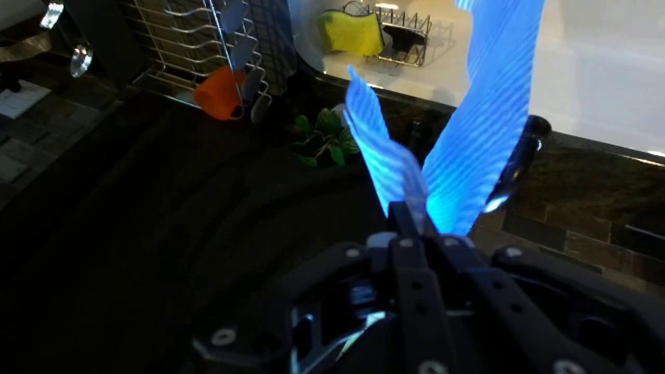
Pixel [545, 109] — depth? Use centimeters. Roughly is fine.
Approximately 60 cm
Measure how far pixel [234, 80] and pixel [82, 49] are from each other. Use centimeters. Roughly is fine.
Approximately 32 cm
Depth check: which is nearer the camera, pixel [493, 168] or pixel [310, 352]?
Pixel [310, 352]
